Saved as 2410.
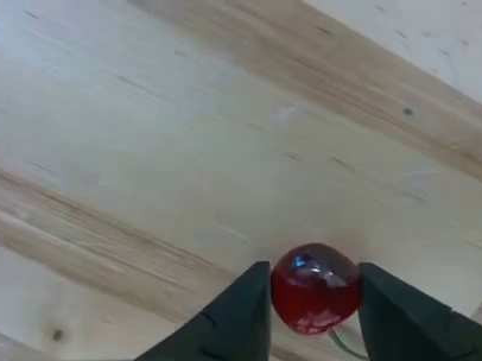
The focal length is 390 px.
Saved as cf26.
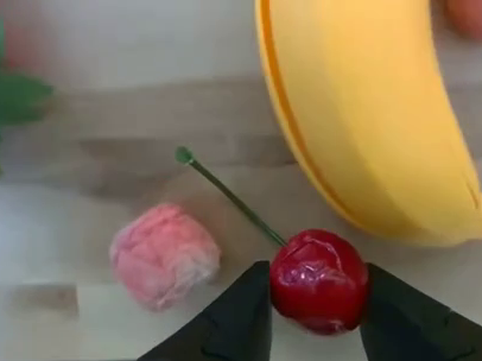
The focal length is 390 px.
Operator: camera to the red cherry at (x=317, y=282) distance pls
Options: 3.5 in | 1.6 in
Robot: 3.5 in
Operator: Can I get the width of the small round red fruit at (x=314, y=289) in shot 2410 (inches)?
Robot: 1.0 in
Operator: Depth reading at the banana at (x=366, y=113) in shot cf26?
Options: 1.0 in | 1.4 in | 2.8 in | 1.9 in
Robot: 2.8 in
